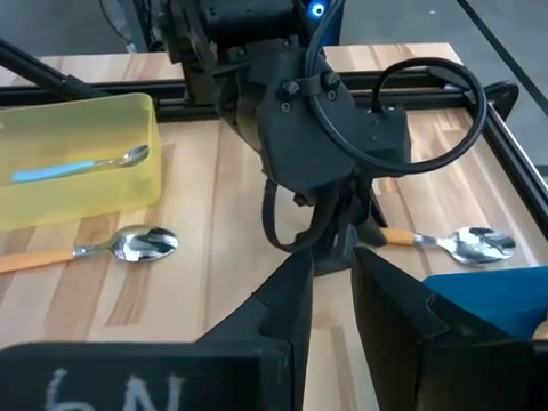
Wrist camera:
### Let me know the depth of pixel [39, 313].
About 13.7 in.

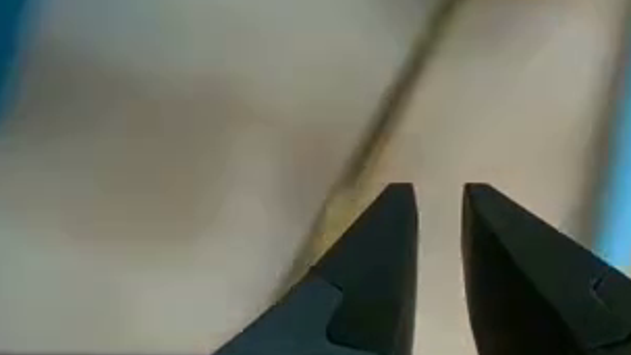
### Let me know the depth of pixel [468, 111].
About 6.1 in.

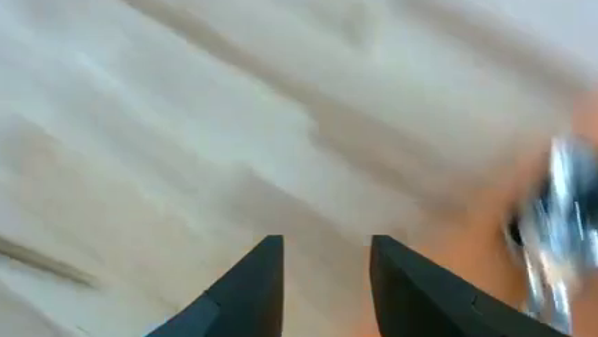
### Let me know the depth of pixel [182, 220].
About 9.6 in.

